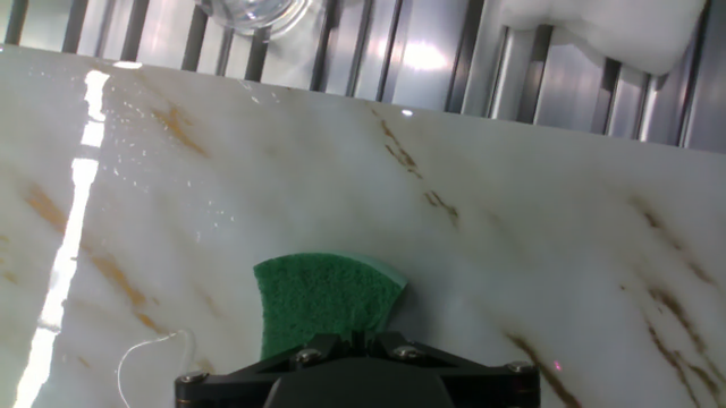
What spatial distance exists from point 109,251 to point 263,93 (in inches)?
5.21

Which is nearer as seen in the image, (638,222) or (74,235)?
(638,222)

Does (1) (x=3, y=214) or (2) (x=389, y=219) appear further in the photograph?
(1) (x=3, y=214)

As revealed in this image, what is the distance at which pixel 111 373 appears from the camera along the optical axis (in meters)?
0.305

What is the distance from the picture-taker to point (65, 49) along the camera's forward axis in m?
0.320

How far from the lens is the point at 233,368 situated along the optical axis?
11.65 inches

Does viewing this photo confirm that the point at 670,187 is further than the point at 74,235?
No

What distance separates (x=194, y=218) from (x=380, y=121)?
123 mm

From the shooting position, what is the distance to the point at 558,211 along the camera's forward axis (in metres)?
0.279

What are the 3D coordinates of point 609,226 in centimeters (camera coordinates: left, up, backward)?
(-13.0, -1.4, -27.6)

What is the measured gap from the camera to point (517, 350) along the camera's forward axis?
278 mm

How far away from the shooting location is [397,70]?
11.67 inches

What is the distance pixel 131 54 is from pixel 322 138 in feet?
0.431

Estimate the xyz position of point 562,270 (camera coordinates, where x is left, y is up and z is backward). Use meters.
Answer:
(-0.106, -0.038, -0.277)

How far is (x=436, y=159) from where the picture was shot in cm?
28.9

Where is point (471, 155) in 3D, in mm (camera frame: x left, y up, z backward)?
(-59, 24, -287)

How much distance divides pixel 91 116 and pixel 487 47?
0.240m

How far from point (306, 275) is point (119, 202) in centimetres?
15.5

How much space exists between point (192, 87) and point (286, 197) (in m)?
0.088

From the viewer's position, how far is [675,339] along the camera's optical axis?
269mm

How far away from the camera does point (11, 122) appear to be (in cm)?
32.0
